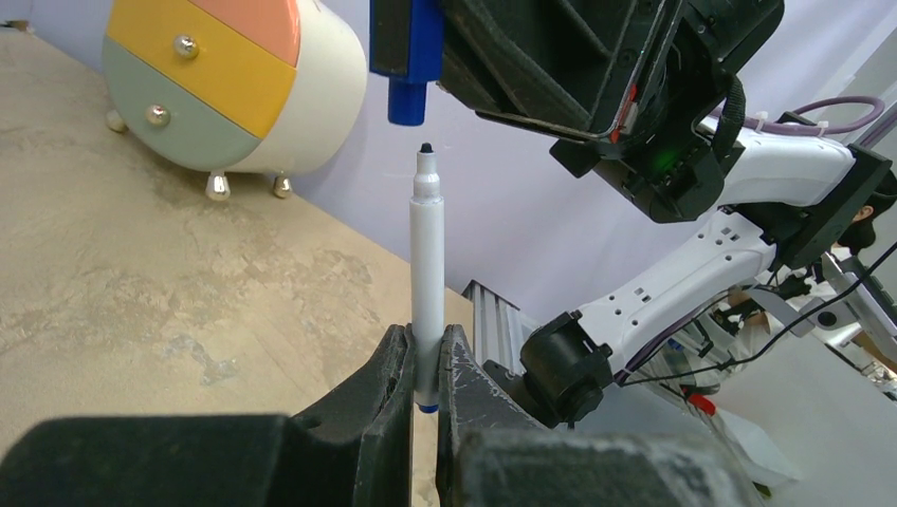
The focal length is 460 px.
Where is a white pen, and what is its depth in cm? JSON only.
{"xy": [427, 205], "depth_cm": 11.3}
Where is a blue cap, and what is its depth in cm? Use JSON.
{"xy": [406, 92], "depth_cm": 10.1}
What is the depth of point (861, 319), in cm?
58.2
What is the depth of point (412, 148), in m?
0.688
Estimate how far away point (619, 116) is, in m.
0.147
